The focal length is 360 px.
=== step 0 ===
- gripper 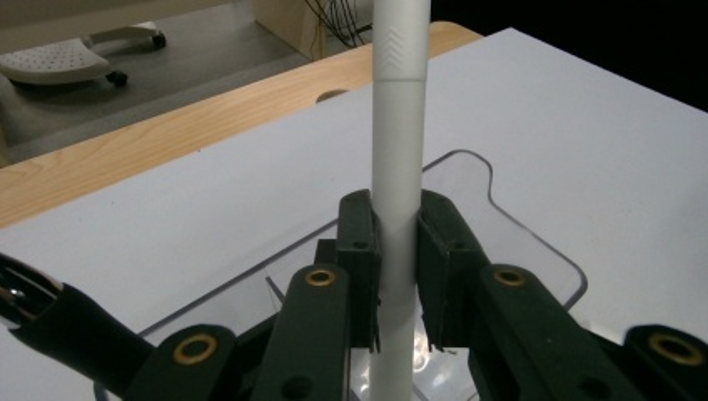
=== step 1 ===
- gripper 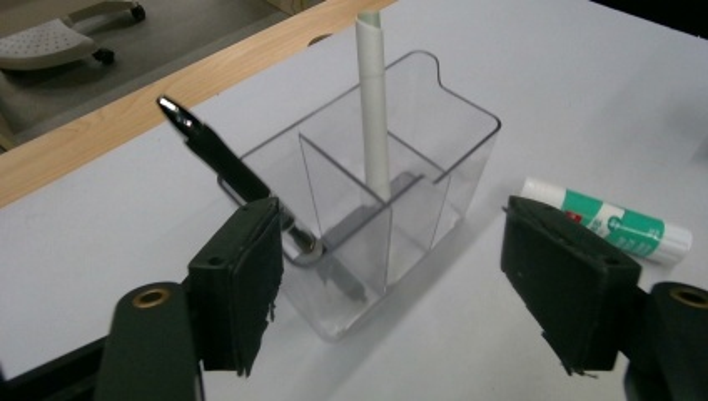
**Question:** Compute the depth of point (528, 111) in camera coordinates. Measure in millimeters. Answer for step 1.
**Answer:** 314 mm

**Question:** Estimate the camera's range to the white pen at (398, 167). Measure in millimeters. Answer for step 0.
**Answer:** 87 mm

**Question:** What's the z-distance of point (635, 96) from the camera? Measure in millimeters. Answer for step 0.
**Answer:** 357 mm

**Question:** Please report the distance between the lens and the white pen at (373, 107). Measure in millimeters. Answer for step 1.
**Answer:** 171 mm

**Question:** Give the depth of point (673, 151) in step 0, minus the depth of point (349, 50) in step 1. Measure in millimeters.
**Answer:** -76 mm

